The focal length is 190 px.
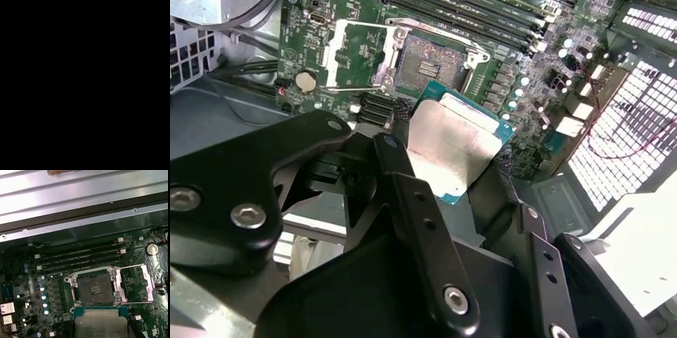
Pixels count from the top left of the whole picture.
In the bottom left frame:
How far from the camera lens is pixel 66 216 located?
0.630 ft

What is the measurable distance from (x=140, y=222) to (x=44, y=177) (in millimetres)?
214

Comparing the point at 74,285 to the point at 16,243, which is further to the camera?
the point at 74,285

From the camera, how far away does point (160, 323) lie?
12.70 inches

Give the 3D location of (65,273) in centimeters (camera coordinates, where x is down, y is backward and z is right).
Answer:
(3.4, -33.7, -3.2)

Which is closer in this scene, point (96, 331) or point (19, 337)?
point (96, 331)

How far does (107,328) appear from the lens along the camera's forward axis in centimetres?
14.8

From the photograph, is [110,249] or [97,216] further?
[110,249]

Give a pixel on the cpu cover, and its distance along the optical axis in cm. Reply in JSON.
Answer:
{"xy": [140, 284], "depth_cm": 33.0}

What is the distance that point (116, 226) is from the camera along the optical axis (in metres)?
0.287

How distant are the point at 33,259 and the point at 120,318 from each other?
0.757 ft

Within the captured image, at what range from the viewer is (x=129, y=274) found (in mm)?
332

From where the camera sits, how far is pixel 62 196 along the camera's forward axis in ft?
1.205

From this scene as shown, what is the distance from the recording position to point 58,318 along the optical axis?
331 mm

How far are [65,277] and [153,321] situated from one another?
0.174 metres

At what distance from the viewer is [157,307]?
12.78 inches

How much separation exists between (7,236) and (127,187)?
259mm

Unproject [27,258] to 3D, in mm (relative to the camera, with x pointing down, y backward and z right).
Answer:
(9, -343, -102)
